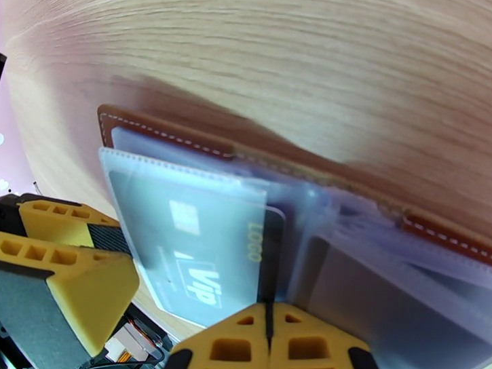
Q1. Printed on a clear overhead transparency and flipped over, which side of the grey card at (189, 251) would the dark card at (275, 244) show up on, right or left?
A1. Left.

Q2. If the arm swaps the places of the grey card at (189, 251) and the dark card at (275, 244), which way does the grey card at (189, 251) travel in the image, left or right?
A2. Right.

